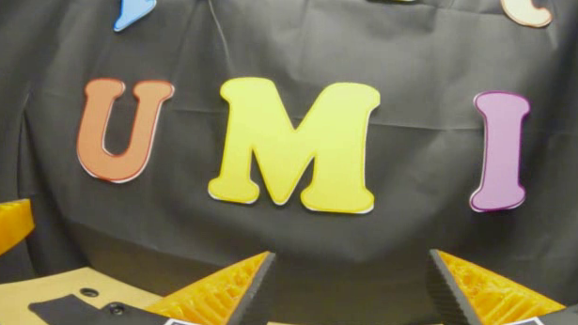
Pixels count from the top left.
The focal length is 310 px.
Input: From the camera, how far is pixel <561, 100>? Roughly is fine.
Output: Approx. 23 in.
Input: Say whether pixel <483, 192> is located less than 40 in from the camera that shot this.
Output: Yes.
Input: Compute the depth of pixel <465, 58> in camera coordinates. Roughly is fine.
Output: Approx. 26 in.
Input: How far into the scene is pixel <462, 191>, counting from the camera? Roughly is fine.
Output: Approx. 24 in.
